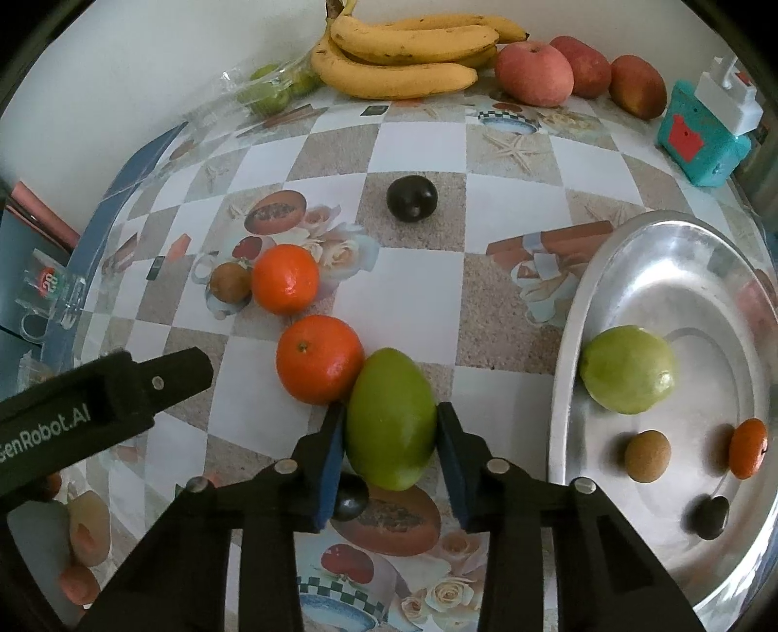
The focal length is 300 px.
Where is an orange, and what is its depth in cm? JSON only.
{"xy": [320, 354], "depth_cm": 11.6}
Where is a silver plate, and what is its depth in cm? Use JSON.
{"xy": [636, 275], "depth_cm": 11.9}
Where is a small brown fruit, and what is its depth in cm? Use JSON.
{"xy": [231, 279], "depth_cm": 15.4}
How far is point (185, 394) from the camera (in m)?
0.096
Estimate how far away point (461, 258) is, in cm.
15.2
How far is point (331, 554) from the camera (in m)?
0.116
